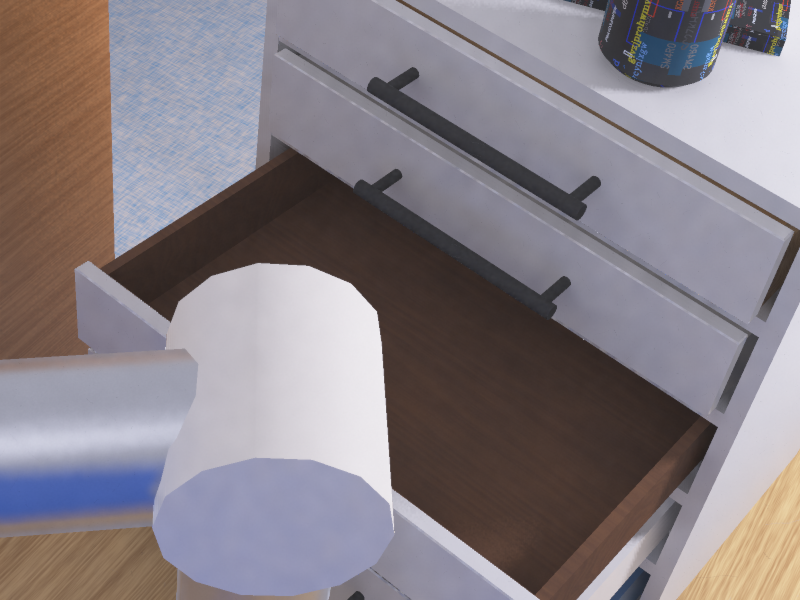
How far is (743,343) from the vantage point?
850mm

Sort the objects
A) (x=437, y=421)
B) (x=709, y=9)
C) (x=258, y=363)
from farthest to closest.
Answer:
1. (x=437, y=421)
2. (x=709, y=9)
3. (x=258, y=363)

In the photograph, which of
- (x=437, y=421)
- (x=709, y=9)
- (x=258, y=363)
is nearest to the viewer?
(x=258, y=363)

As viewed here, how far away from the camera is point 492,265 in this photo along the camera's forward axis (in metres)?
0.902

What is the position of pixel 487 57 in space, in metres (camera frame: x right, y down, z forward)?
(0.054, -0.149, 0.864)

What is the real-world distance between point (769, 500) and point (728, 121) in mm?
483

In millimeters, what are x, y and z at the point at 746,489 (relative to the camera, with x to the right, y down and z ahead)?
(269, 147, 1089)

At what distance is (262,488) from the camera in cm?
57.3

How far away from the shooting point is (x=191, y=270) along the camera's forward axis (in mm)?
1032

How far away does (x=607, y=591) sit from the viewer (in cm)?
96.2

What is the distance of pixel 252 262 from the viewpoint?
1053 mm

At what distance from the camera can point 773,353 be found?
0.841 metres

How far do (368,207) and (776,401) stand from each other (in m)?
0.352

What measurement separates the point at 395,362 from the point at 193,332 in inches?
15.25

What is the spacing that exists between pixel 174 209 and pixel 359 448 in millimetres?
1731

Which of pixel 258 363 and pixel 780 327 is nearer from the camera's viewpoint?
pixel 258 363

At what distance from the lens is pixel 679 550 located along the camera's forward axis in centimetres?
98.9

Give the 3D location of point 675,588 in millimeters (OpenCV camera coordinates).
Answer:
(210, 220, 1072)

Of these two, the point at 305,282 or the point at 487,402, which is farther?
the point at 487,402

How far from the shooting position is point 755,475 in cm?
108.6

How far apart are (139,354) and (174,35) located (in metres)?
2.060

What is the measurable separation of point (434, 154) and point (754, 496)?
43.8cm

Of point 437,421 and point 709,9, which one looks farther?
point 437,421
